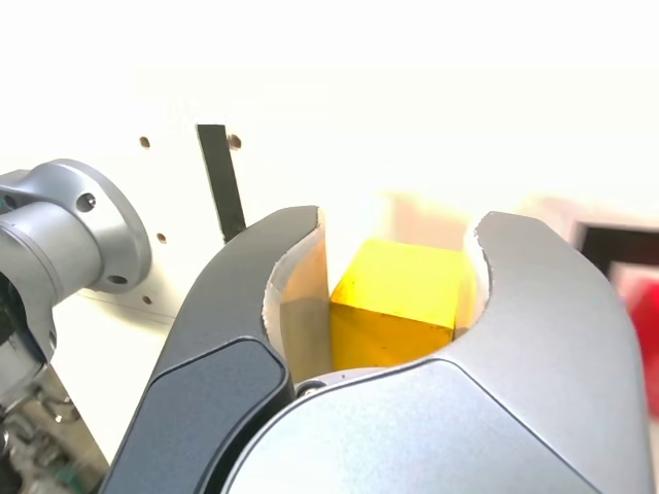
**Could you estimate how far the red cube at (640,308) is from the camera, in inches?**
6.6

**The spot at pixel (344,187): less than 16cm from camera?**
No.

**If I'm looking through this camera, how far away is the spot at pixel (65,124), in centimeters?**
25.6

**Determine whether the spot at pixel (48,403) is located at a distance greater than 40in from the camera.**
Yes.

